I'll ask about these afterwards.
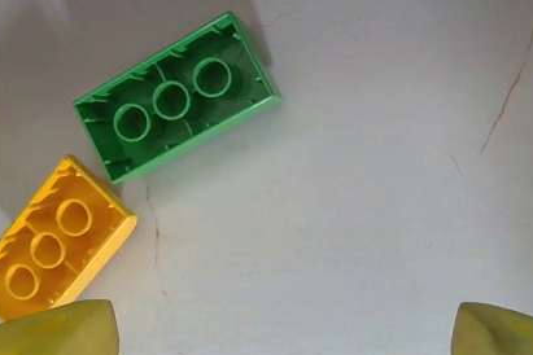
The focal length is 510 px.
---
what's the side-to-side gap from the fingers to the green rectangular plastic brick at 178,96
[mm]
37 left
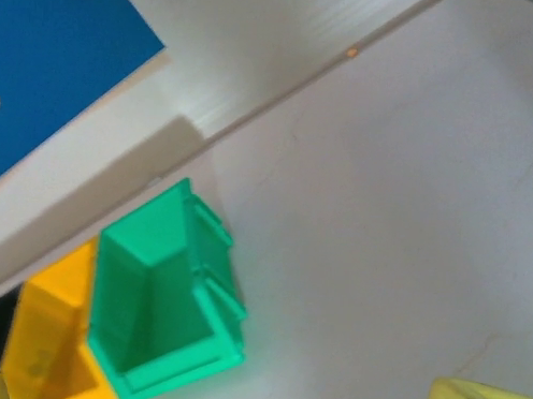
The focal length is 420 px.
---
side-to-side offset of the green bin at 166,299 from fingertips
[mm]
51 left
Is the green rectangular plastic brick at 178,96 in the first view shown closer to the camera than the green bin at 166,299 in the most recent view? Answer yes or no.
yes
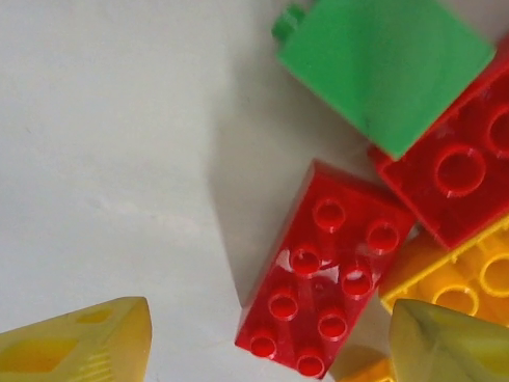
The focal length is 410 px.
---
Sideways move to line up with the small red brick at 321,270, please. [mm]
15 right
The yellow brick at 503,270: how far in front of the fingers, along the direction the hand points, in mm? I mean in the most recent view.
22
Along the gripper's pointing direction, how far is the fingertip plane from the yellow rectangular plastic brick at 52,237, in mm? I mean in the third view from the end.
77
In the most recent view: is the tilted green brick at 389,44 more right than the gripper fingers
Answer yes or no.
yes
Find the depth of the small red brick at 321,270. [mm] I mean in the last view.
120
